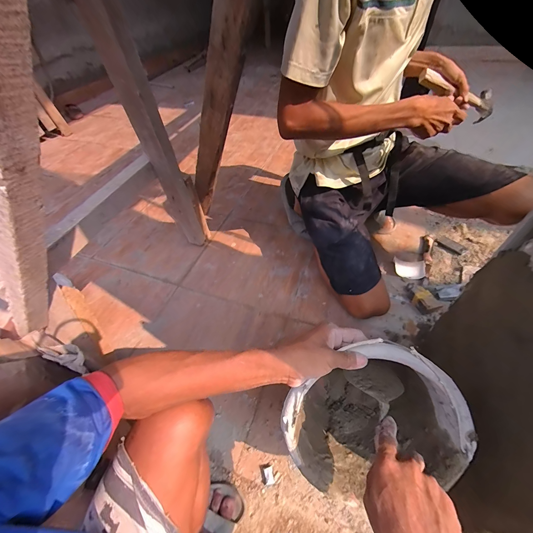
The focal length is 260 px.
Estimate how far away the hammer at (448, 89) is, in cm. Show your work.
Edge pixels: (427, 68), (491, 115)
True size across the view ~ 22.9 cm
Size in pixels = sqrt((491 - 427)**2 + (115 - 68)**2) = 79 px
Distance = focal length * true size / size in pixels = 260 * 22.9 / 79 = 75.4 cm
